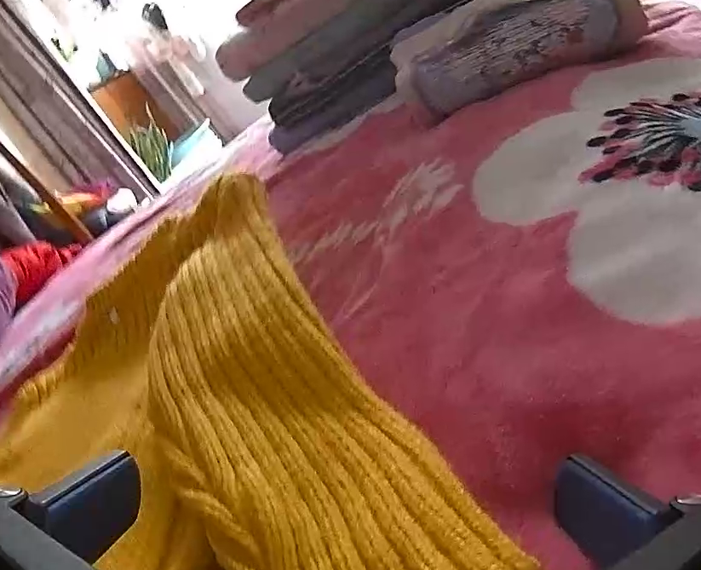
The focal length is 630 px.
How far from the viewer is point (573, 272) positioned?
0.635 feet

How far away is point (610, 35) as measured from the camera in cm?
34.8

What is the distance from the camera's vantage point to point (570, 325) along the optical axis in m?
0.174

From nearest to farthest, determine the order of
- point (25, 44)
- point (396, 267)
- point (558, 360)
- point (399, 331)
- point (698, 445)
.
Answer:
1. point (698, 445)
2. point (558, 360)
3. point (399, 331)
4. point (396, 267)
5. point (25, 44)

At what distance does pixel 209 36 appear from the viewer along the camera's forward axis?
3.313 m

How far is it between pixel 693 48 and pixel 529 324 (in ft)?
0.795

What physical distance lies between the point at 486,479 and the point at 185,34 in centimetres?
358.2

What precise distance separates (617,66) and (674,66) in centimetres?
3.7

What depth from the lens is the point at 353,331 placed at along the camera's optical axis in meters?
0.248

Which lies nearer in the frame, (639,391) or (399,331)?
(639,391)

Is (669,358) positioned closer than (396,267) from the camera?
Yes

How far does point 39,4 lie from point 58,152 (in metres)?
0.728

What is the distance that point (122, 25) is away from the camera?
3184mm

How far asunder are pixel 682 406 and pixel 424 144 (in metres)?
0.271

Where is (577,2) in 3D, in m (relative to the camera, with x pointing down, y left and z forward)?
(-0.178, -0.141, 0.353)

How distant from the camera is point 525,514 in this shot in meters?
0.132

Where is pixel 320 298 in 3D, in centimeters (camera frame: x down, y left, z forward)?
(0.6, 1.4, 29.6)

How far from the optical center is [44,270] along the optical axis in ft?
4.305

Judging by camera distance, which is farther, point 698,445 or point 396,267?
point 396,267

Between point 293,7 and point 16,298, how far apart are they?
0.977 m

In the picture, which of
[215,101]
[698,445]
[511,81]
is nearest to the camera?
[698,445]

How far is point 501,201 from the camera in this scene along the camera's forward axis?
26.1 centimetres

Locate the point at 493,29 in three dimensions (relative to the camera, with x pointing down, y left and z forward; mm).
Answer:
(-164, -91, 377)
